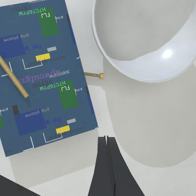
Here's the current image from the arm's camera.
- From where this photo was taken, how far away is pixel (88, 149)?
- I'd say 0.298 meters.
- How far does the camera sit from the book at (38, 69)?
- Somewhere near 0.260 meters.
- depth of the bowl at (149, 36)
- Around 0.319 meters.
